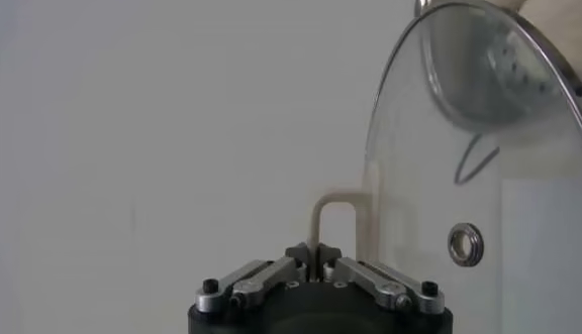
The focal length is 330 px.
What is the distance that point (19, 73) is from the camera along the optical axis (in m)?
0.54

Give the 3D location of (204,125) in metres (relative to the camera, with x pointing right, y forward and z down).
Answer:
(-0.141, 0.546, -0.068)

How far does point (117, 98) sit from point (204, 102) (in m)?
0.14

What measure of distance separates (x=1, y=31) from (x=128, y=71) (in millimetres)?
210

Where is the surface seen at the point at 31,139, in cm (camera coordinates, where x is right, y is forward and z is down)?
(-43.2, 55.1, -4.5)

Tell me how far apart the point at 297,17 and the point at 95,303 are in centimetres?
58.7

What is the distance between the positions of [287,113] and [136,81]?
9.96 inches

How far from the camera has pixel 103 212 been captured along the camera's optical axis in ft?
1.84

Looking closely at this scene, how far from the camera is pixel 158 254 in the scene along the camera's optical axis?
561 mm

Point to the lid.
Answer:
(513, 198)

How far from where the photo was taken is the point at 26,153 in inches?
21.75

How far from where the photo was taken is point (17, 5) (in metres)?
0.53

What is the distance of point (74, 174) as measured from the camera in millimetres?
556

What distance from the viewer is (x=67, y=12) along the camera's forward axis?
53.6 centimetres

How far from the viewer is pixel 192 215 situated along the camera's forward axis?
556mm
